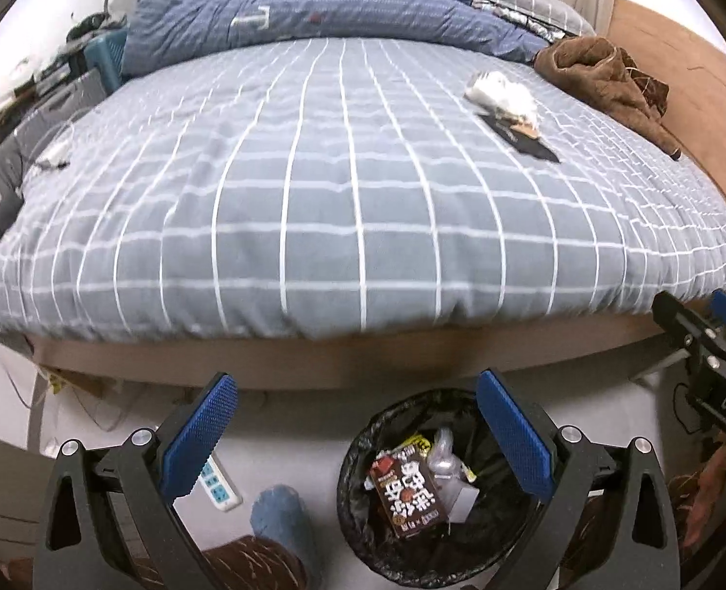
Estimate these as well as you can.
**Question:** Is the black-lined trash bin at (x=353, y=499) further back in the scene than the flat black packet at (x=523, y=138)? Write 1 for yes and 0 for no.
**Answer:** 1

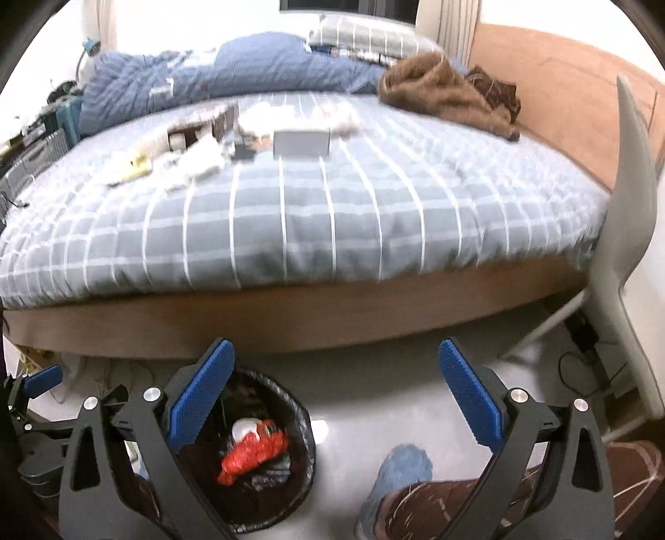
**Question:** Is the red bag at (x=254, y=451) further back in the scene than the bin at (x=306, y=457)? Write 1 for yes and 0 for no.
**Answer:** 1

